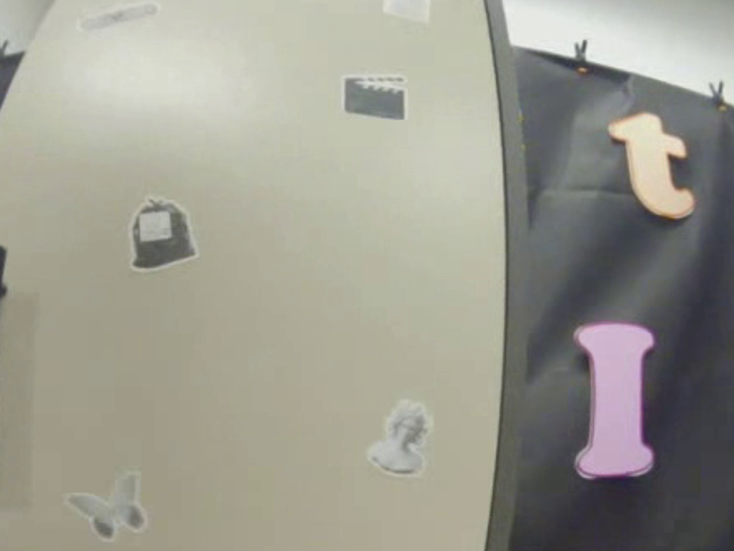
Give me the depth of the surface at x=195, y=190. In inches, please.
Somewhere near 10 in.
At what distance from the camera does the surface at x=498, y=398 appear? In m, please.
0.28 m or so.
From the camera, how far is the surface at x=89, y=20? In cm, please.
It's 26 cm away.
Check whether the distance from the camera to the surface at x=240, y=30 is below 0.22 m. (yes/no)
no
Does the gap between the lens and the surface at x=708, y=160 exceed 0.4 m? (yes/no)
yes
